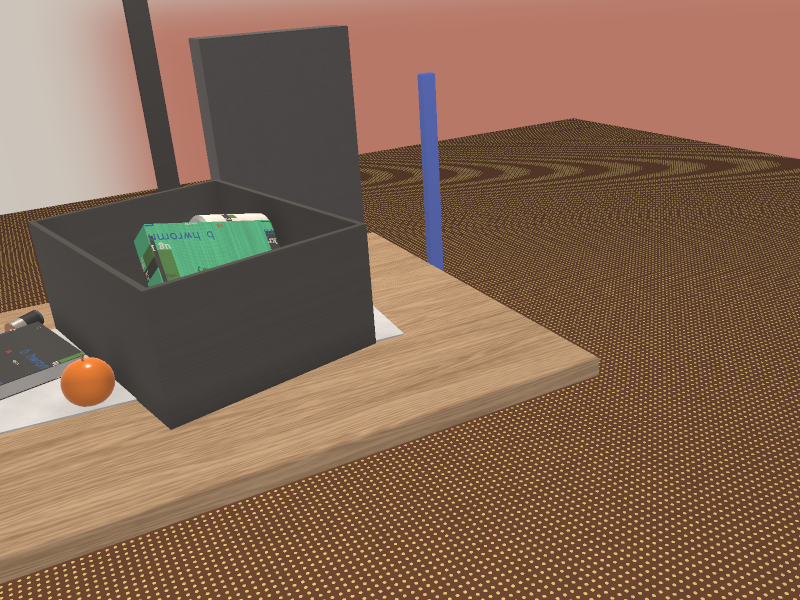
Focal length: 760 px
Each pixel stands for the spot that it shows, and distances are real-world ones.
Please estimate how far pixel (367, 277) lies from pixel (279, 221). 0.7 feet
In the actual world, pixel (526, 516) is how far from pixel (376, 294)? 3.2 feet
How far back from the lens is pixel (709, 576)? 5.5 feet
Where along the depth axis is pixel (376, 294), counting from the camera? 3.9 feet
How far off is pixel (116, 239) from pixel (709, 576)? 4.7 feet
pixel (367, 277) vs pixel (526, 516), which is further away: Pixel (526, 516)
